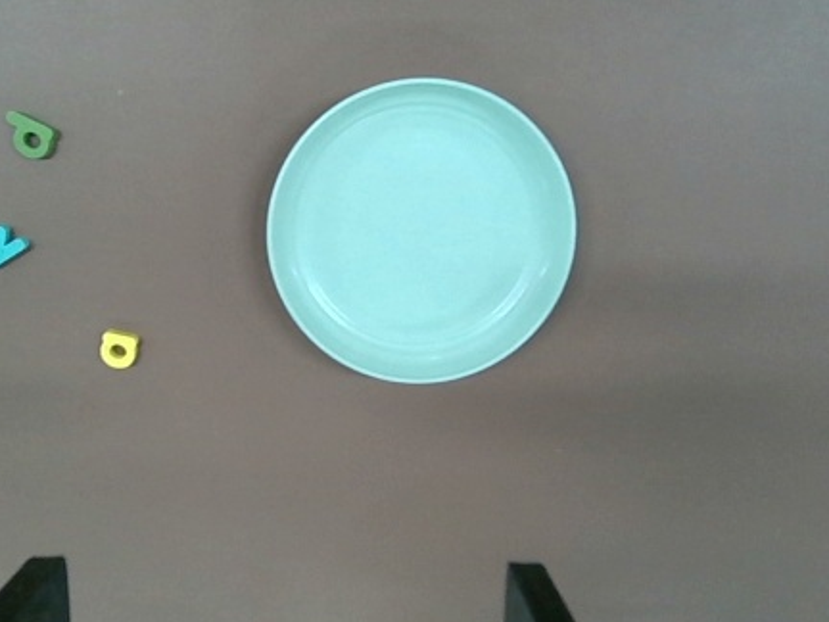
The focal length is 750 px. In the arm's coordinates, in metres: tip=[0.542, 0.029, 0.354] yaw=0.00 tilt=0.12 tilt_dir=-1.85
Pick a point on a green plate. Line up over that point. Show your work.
Green plate: at (419, 227)
Where the gripper would land: (337, 278)
Gap right in the picture ≈ 0.056 m
Gap up in the picture ≈ 0.034 m
Picture right, in the arm's axes = (cos(yaw), sin(yaw)) = (cos(0.00), sin(0.00)) = (1.000, 0.000)
Picture up, in the arm's axes = (-sin(yaw), cos(yaw)) = (0.000, 1.000)
Move = gap right × picture right + gap up × picture up = 0.056 × (1.000, 0.000) + 0.034 × (0.000, 1.000) = (0.056, 0.034) m
New position = tip + move = (0.542, 0.029) + (0.056, 0.034) = (0.598, 0.063) m
Length of the move = √(0.056² + 0.034²) = 0.066 m
Lined up before the move (within 0.02 m)? 0.066 ≥ 0.02, so no
